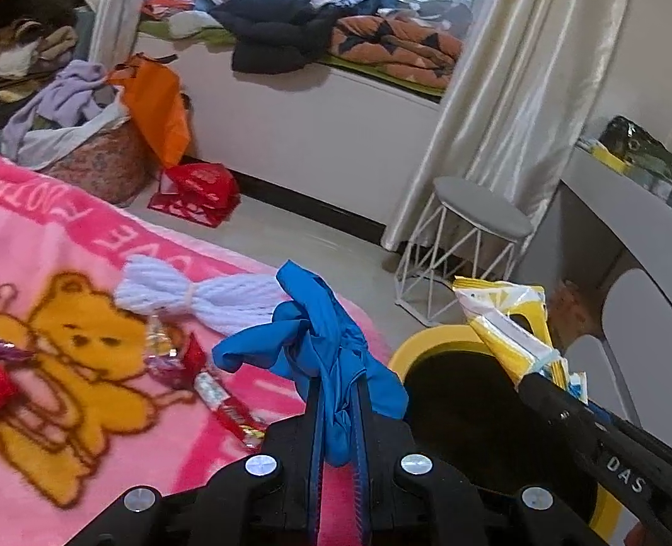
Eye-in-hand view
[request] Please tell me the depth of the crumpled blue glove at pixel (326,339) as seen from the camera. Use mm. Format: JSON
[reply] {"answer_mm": 128}
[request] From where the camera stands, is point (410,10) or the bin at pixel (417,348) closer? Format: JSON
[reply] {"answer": "bin at pixel (417,348)"}
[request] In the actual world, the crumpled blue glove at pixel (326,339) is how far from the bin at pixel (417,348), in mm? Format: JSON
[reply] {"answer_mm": 236}
